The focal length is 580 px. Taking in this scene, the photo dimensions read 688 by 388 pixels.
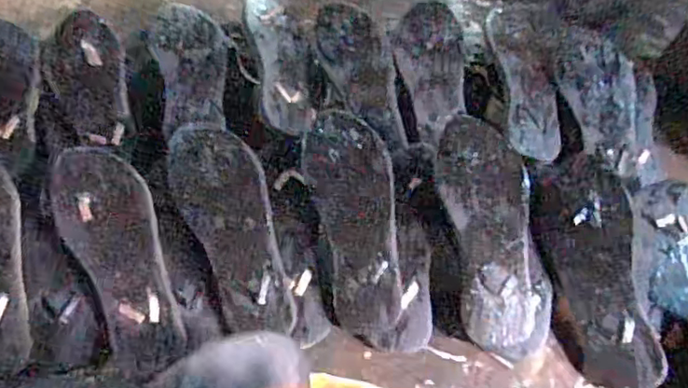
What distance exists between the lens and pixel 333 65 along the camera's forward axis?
77.1 cm

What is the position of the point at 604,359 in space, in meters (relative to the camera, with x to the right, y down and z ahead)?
(0.266, 0.169, 0.595)

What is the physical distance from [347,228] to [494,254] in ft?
0.518

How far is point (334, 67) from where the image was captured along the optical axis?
0.771 metres

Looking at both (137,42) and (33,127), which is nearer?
(33,127)

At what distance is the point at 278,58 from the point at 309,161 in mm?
176

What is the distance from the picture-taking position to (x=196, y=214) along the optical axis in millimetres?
633

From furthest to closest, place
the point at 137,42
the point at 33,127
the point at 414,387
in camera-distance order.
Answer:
the point at 137,42 > the point at 33,127 > the point at 414,387

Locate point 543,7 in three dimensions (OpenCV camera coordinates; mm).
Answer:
(278, -260, 814)

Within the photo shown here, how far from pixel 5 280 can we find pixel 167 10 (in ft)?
1.265

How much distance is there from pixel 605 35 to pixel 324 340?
1.754ft

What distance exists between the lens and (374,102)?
75.0cm

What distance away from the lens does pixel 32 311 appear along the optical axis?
59.7 cm

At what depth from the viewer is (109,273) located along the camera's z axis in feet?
1.990

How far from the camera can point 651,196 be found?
675mm

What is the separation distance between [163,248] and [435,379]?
0.317m

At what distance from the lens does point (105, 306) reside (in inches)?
23.65

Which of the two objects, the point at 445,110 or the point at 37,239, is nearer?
the point at 37,239

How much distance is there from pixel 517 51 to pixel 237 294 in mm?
480

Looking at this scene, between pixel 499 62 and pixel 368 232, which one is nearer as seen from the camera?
pixel 368 232

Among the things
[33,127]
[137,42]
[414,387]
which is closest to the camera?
[414,387]

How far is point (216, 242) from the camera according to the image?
624 millimetres

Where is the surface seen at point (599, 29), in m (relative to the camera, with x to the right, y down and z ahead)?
(0.338, -0.218, 0.771)
